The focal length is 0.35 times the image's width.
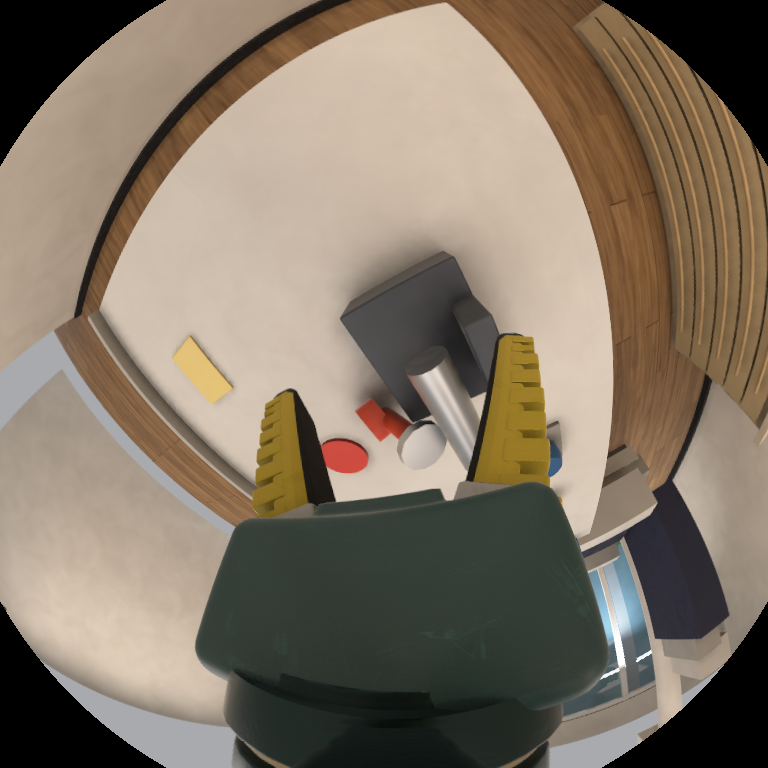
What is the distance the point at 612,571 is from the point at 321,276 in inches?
182.90

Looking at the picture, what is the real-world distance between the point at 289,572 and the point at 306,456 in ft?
0.174

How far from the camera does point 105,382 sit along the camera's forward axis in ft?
4.839

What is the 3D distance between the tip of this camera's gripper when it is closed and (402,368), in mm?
85

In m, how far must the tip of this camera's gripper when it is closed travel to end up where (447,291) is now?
0.091

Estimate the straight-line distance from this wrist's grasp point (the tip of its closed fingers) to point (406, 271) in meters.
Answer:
0.119

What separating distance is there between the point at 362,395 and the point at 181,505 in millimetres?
3730

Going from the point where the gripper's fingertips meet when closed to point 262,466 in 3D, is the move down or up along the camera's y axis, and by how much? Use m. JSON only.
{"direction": "down", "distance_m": 0.031}

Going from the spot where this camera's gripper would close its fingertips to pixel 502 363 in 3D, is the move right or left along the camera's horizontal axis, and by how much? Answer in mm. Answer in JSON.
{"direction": "right", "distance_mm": 41}

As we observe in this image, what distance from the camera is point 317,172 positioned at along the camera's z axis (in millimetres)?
173

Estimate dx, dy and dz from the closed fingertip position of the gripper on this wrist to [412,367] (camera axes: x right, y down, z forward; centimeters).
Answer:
(1.1, -1.1, 2.7)

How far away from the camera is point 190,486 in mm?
2198

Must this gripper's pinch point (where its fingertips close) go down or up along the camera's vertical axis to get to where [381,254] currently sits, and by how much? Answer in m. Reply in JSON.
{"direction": "up", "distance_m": 0.114}

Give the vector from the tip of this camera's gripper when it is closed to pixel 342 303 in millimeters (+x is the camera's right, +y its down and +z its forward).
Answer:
(-46, -77, 102)

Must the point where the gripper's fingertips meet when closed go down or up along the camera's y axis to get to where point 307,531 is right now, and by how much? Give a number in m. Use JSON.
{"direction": "down", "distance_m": 0.031}

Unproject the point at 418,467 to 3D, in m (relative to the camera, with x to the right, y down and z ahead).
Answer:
(0.029, 0.071, 0.218)

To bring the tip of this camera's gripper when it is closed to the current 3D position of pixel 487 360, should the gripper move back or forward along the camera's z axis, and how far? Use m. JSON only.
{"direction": "forward", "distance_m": 0.022}

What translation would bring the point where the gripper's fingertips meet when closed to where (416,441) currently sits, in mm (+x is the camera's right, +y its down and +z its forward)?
(19, 46, 68)

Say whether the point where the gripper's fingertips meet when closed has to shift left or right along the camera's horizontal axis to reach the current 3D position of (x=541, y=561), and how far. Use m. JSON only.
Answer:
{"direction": "right", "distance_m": 0.018}

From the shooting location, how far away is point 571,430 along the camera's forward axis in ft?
1.050
